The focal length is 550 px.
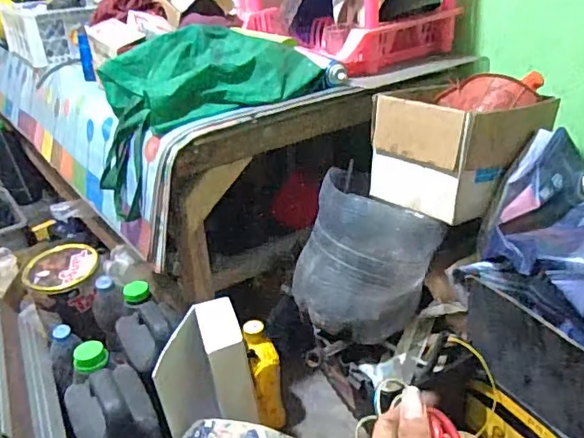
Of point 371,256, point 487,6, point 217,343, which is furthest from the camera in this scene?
point 487,6

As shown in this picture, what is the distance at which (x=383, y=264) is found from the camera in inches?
38.23

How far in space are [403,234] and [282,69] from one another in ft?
1.210

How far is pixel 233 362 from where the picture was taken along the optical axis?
0.870m

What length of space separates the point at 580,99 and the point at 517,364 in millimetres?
503

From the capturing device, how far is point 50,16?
1443 mm

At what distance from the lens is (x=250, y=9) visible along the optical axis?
135.1 cm

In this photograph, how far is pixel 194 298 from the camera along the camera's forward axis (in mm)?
1025

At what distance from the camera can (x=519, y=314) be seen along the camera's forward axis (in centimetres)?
84.4

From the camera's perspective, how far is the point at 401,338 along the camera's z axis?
40.47 inches

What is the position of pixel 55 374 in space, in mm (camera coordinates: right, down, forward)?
(-458, 301, 1066)

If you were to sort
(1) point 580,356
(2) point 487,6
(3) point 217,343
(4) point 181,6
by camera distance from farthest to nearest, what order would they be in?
(4) point 181,6 > (2) point 487,6 > (3) point 217,343 > (1) point 580,356

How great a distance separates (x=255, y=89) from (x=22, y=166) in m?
1.426

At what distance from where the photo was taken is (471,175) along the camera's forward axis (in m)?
0.897

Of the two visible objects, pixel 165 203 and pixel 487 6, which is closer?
pixel 165 203

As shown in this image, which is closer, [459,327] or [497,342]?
[497,342]

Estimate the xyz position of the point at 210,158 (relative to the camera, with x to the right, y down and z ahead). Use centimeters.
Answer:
(-13.6, -10.2, 92.6)

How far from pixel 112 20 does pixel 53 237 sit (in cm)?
82.4

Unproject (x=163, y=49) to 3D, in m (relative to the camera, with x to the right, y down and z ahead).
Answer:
(-0.241, -0.318, 1.033)

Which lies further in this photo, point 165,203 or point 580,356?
point 165,203

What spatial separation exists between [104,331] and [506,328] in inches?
28.85

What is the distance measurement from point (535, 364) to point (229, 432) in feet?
1.532

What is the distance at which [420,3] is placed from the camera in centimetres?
110.0
